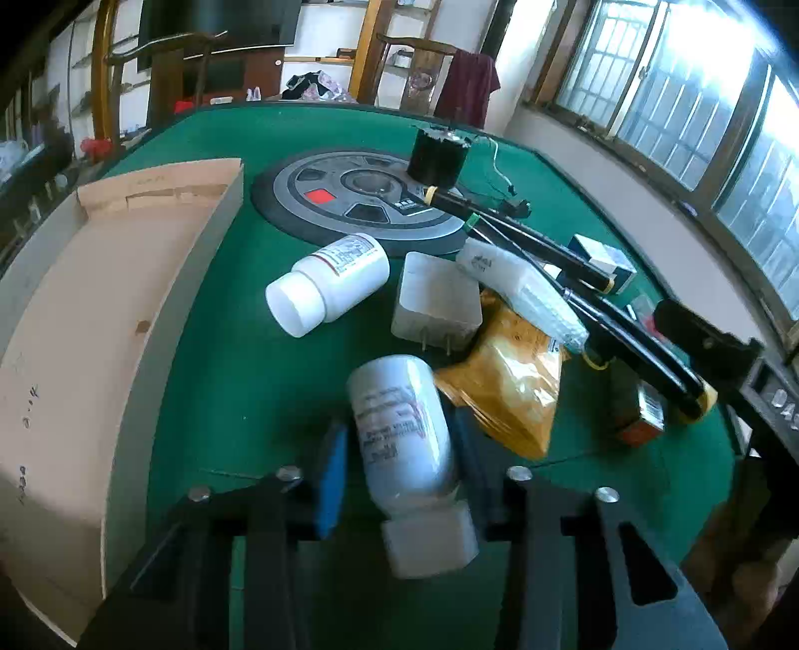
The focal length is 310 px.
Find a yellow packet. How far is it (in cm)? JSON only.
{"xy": [505, 390], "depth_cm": 12.6}
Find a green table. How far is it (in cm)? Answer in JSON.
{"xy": [225, 390], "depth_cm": 12.7}
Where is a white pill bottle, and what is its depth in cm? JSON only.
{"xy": [405, 430], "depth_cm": 10.1}
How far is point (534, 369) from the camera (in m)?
0.134
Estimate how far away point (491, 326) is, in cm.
14.4
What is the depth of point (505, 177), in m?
0.398
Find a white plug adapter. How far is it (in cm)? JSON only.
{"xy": [437, 300], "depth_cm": 15.6}
